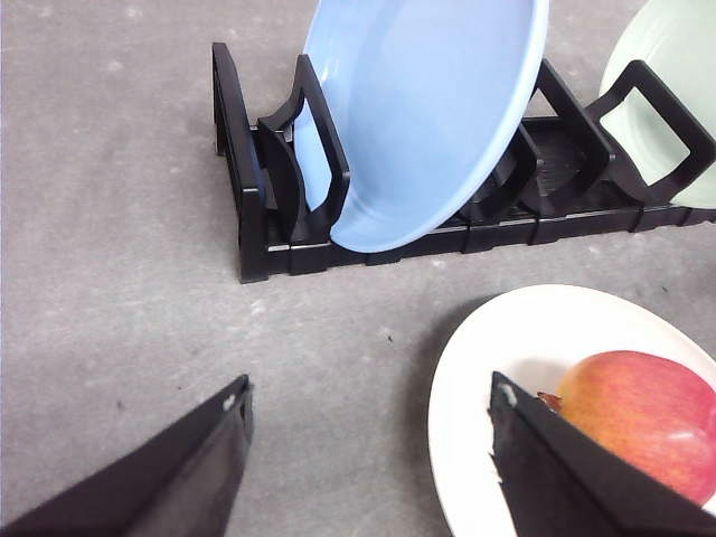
What's the depth of point x=457, y=160 in this frame?
[A] 45.6 cm
[B] 24.7 cm
[B]
How long would a straight line from point x=446, y=118 to point x=67, y=329 be?
[A] 31.8 cm
[B] 11.4 cm
[C] 22.6 cm
[D] 16.1 cm
[C]
Say the depth of point x=352, y=222.
[A] 15.2 cm
[B] 7.5 cm
[C] 30.8 cm
[C]
Can you tell how far point x=446, y=118 is from the camera?
[A] 117.1 cm
[B] 247.5 cm
[C] 26.2 cm
[D] 55.4 cm
[C]
Is point x=67, y=329 more distant from the camera than 60 cm?
[A] Yes
[B] No
[B]
Distance of point x=257, y=229 from the lens?
[A] 16.3 cm
[B] 27.4 cm
[B]
